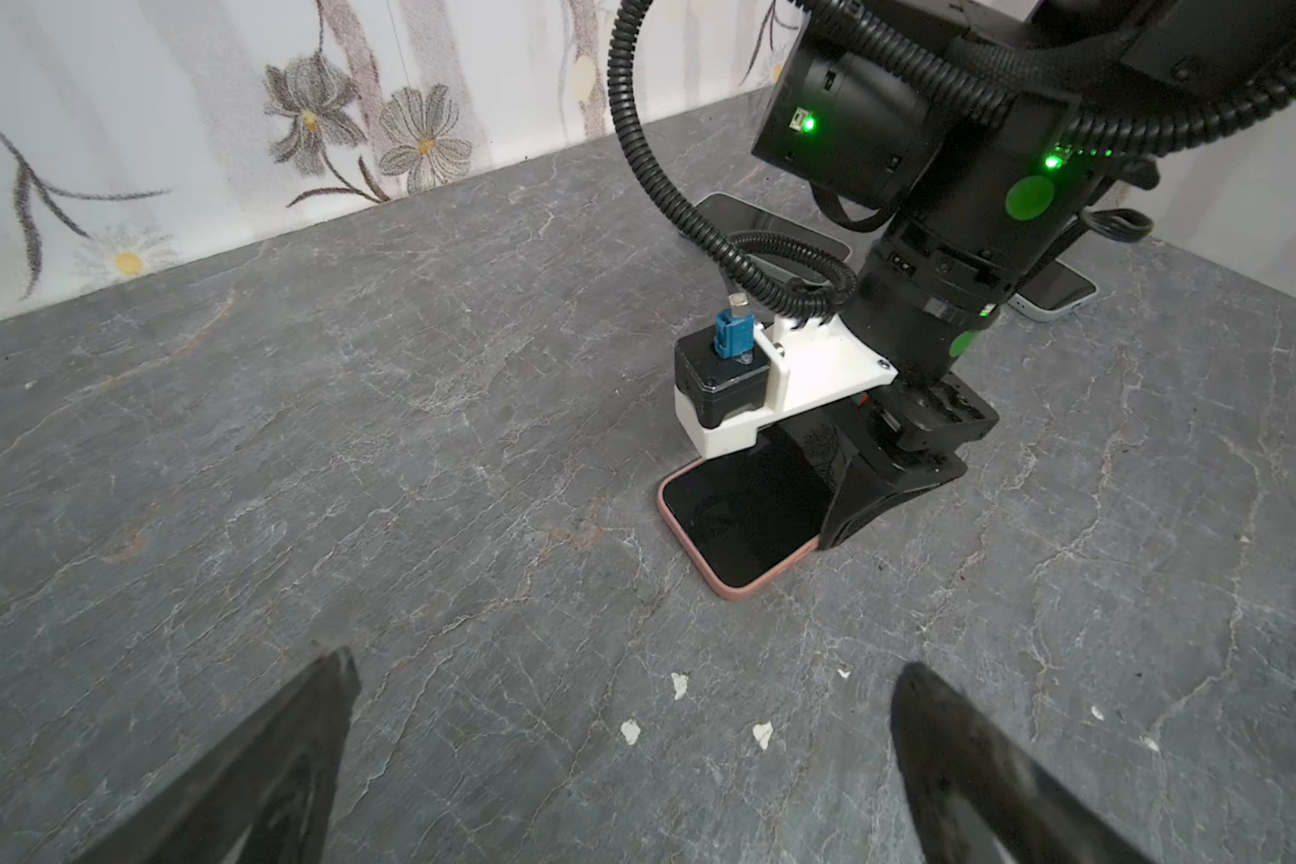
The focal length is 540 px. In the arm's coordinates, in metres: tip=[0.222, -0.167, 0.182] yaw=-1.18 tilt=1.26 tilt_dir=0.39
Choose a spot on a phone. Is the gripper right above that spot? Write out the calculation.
Phone: at (745, 505)
Where the gripper would land: (611, 842)
Offset right in the image: about 0.077 m
Offset up in the image: about 0.141 m
Image right, in the arm's axes = (cos(yaw), sin(yaw)) = (cos(-1.18), sin(-1.18)) = (0.381, -0.925)
Image up, in the arm's axes = (-sin(yaw), cos(yaw)) = (0.925, 0.381)
Move = offset right * image right + offset up * image up = 0.077 * (0.381, -0.925) + 0.141 * (0.925, 0.381) = (0.160, -0.018) m
Goal = tip + move = (0.222, -0.167) + (0.160, -0.018) = (0.382, -0.185) m
Distance to move = sqrt(0.160^2 + (-0.018)^2) = 0.161 m
Lined up (within 0.02 m)? 0.161 >= 0.02, so no
